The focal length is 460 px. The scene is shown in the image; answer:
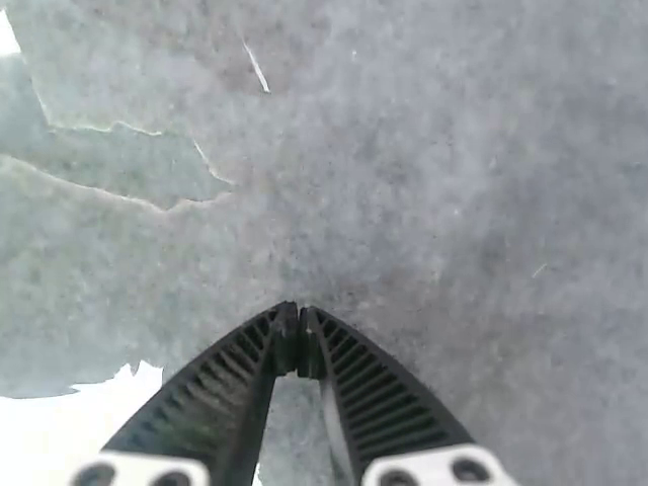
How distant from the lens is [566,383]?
0.136 m

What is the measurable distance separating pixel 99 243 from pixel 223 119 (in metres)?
0.054

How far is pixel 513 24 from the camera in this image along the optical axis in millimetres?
150

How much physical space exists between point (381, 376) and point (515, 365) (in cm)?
5.7

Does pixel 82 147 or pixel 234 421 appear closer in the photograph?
pixel 234 421

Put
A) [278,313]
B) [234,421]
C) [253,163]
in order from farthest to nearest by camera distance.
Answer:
[253,163], [278,313], [234,421]

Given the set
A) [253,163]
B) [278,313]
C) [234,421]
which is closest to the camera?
[234,421]

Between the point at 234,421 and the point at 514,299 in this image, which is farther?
the point at 514,299

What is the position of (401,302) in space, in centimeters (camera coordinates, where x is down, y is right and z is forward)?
(1.8, 2.1, 13.9)

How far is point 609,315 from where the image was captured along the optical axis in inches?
5.46

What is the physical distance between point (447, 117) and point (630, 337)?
87mm

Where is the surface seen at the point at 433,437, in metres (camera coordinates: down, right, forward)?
(0.036, 0.018, 0.084)

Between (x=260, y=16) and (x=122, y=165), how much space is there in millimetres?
66

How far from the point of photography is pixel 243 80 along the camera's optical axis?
0.147m

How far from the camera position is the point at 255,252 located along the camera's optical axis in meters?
0.140

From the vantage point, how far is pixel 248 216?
14.2 cm

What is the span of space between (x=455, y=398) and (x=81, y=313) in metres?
0.115

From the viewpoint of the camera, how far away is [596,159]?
14.4cm

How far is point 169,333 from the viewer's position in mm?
137

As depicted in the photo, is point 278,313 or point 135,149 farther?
point 135,149

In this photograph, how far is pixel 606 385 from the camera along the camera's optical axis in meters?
0.136

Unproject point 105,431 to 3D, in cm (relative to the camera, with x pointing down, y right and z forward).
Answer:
(5.5, -6.7, 13.5)

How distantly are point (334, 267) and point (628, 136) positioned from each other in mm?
102
